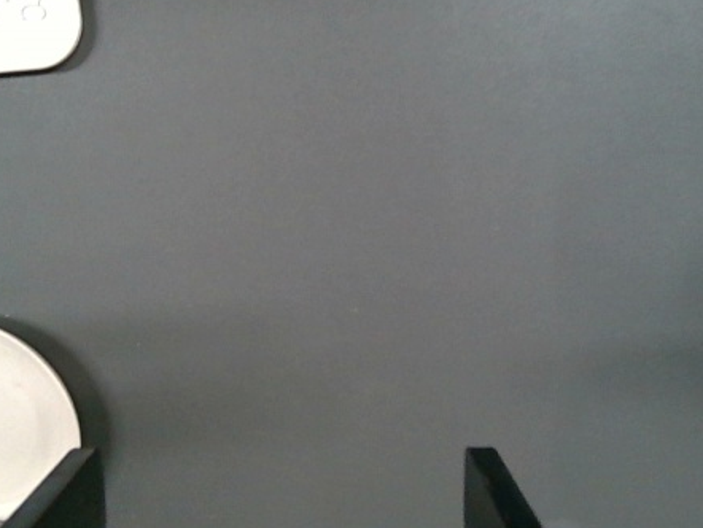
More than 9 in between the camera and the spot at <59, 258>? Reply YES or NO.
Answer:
YES.
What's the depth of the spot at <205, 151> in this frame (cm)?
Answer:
Roughly 46.1 cm from the viewpoint.
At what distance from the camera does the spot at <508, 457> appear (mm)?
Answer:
The spot at <508, 457> sits about 518 mm away.
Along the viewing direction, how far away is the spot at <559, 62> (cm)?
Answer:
45.5 cm, roughly.
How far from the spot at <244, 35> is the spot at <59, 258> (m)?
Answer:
Roughly 0.226 m in a straight line.
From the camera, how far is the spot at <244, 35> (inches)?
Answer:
Depth: 17.5 in.
